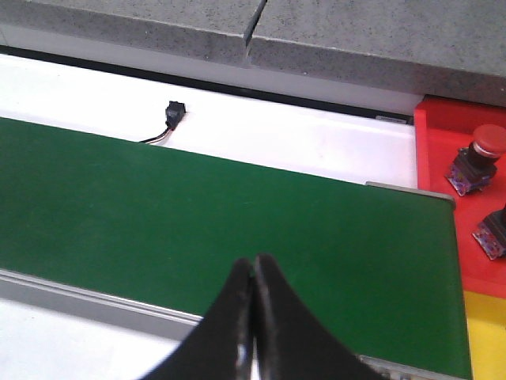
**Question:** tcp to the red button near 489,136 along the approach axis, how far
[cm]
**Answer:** 28.1

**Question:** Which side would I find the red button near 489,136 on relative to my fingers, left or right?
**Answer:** right

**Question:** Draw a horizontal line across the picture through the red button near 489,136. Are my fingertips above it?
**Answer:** no

